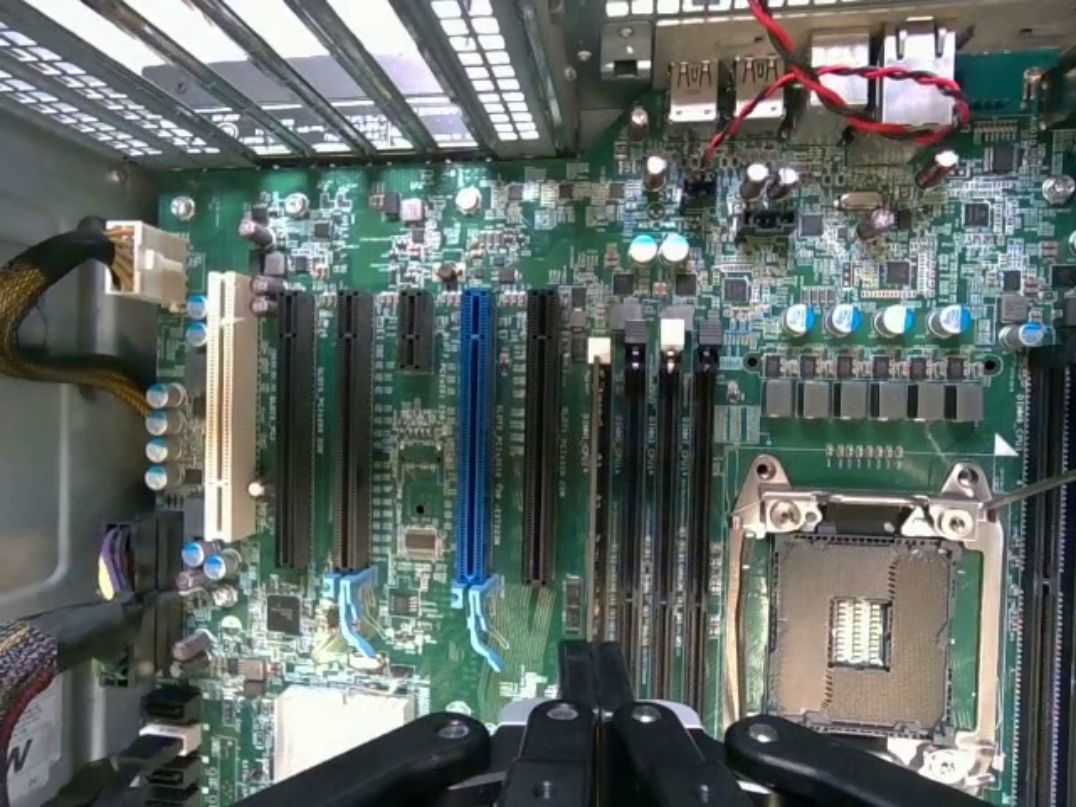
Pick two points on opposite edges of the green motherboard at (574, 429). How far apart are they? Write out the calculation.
True size ~ 23.8 cm
Opposite edges: (256, 430), (1025, 428)
Size in the image = sqrt((1025 - 256)**2 + (430 - 428)**2) = 769 px
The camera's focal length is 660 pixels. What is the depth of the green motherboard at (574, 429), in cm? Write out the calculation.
Depth = focal length * true size / size in the image = 660 * 23.8 / 769 = 20.4 cm
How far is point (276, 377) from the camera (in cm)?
21.1
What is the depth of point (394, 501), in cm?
21.7
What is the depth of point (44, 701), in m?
0.199
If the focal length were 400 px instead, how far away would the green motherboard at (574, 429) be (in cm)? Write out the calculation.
Depth = focal length * true size / size in the image = 400 * 23.8 / 769 = 12.4 cm
